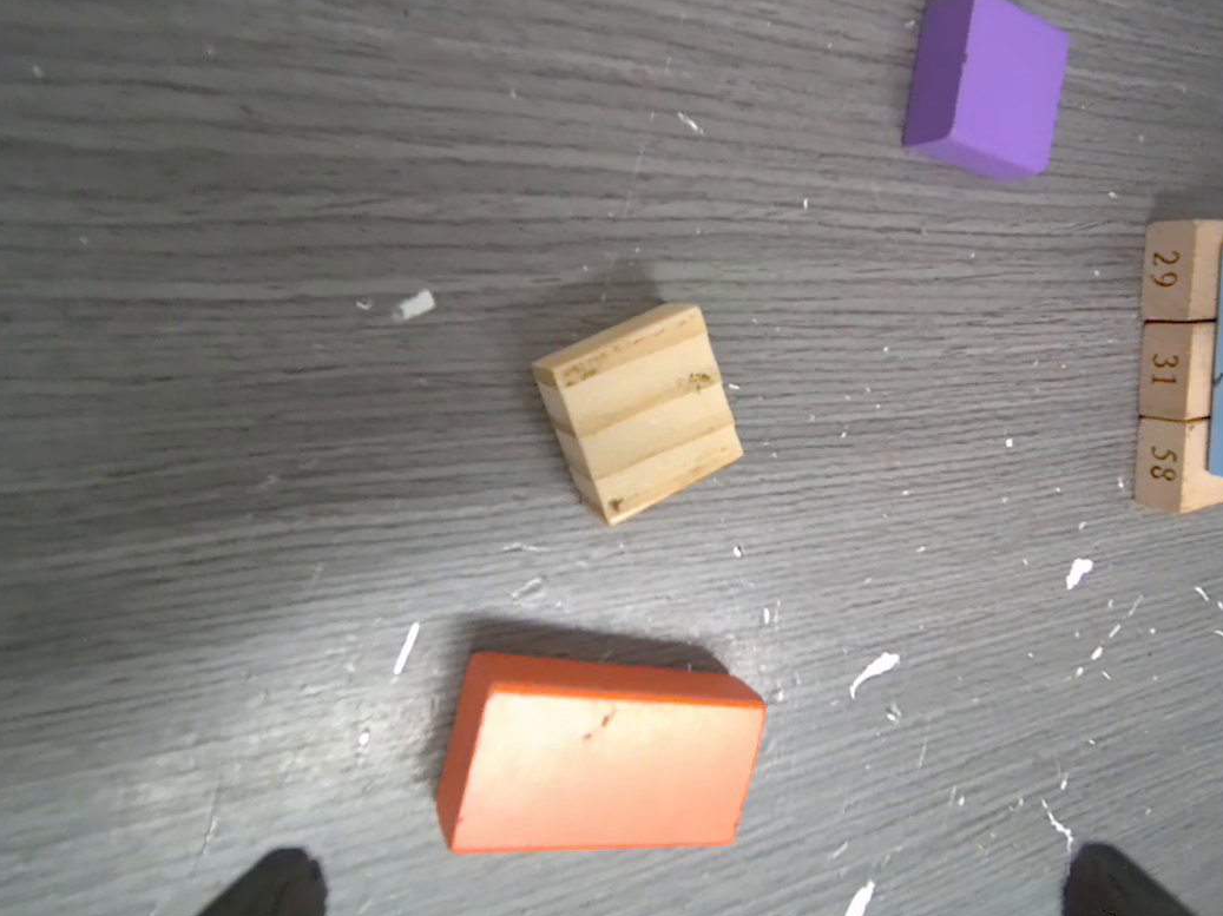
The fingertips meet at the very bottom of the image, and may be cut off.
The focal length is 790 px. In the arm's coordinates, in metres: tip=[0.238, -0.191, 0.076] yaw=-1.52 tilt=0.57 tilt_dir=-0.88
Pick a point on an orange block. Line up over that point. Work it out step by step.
Orange block: at (599, 755)
Where the gripper would land: (535, 709)
Error right in the image ~ 0.012 m
Error up in the image ~ -0.011 m
Image right, in the arm's axes = (cos(yaw), sin(yaw)) = (cos(-1.52), sin(-1.52)) = (0.051, -0.999)
Image up, in the arm's axes = (-sin(yaw), cos(yaw)) = (0.999, 0.051)
Move = error right * image right + error up * image up = 0.012 * (0.051, -0.999) + (-0.011) * (0.999, 0.051) = (-0.010, -0.013) m
Goal = tip + move = (0.238, -0.191) + (-0.010, -0.013) = (0.228, -0.204) m
Distance to move = sqrt((-0.010)**2 + (-0.013)**2) = 0.016 m
Lined up to begin with (within 0.02 m)? 0.016 < 0.02, so yes
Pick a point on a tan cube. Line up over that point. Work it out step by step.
Tan cube: at (638, 413)
Where the gripper would land: (535, 709)
Error right in the image ~ 0.021 m
Error up in the image ~ 0.049 m
Image right, in the arm's axes = (cos(yaw), sin(yaw)) = (cos(-1.52), sin(-1.52)) = (0.051, -0.999)
Image up, in the arm's axes = (-sin(yaw), cos(yaw)) = (0.999, 0.051)
Move = error right * image right + error up * image up = 0.021 * (0.051, -0.999) + 0.049 * (0.999, 0.051) = (0.050, -0.018) m
Goal = tip + move = (0.238, -0.191) + (0.050, -0.018) = (0.288, -0.209) m
Distance to move = sqrt(0.050**2 + (-0.018)**2) = 0.053 m
Lined up to begin with (within 0.02 m)? 0.053 >= 0.02, so no
